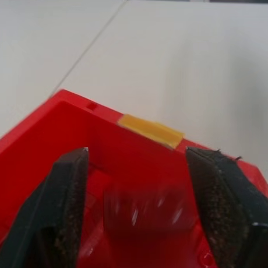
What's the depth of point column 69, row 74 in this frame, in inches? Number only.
12.7
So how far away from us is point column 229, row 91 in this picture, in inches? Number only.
11.5
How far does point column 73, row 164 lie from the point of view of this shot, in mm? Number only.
76
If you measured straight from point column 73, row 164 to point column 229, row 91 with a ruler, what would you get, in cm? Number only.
26.4
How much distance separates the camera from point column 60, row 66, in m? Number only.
0.339
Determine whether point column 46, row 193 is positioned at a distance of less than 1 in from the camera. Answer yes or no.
No.
